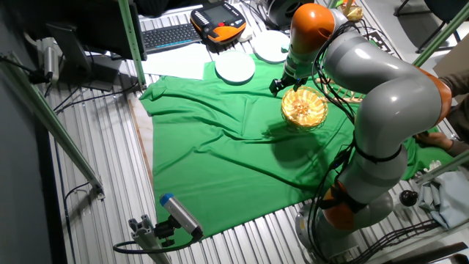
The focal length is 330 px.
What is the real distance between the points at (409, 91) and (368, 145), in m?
0.148
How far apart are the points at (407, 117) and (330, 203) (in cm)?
37.0
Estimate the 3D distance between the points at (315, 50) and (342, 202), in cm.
46.2
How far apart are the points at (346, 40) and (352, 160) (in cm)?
32.2
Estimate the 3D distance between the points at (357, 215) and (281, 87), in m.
0.554
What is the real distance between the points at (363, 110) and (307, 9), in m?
0.381
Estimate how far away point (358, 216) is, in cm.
93.5
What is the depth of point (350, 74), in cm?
83.6
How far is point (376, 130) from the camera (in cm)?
72.4
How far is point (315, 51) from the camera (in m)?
1.038
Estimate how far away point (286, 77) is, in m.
1.216
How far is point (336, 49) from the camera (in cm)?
86.9
